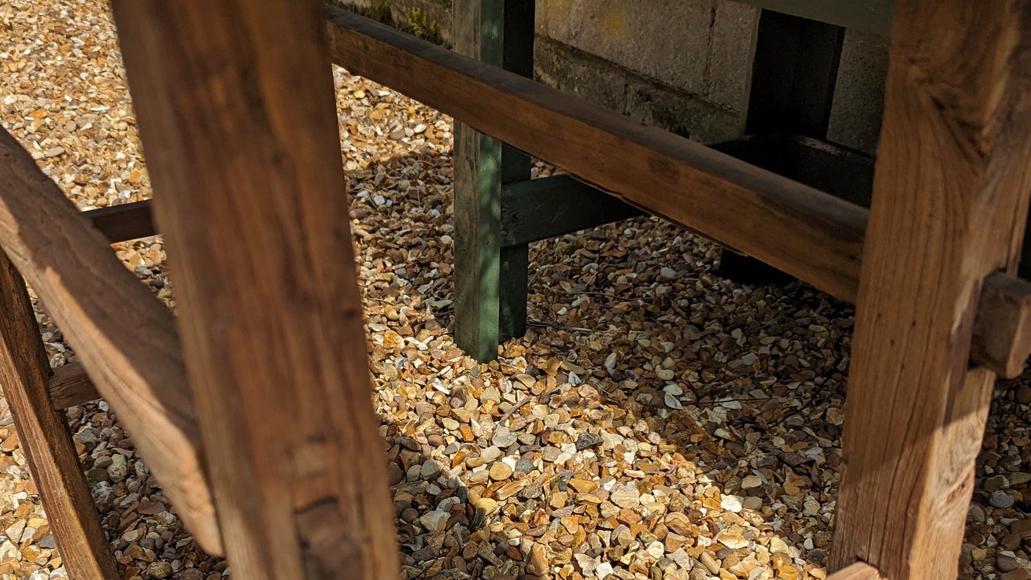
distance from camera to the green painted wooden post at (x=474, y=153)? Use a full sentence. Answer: The distance from the camera to the green painted wooden post at (x=474, y=153) is 1.41 m.
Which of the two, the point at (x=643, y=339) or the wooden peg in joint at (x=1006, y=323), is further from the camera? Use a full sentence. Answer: Comparing the point at (x=643, y=339) with the wooden peg in joint at (x=1006, y=323), the object at greater depth is the point at (x=643, y=339).
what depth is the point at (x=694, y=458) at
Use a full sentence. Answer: The distance between the camera and the point at (x=694, y=458) comes out to 1.37 m.
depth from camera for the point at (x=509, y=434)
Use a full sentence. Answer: The estimated depth of the point at (x=509, y=434) from the camera is 1.43 m.
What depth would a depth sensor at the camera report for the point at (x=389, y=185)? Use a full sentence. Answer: Relative to the camera, the point at (x=389, y=185) sits at a depth of 1.98 m.
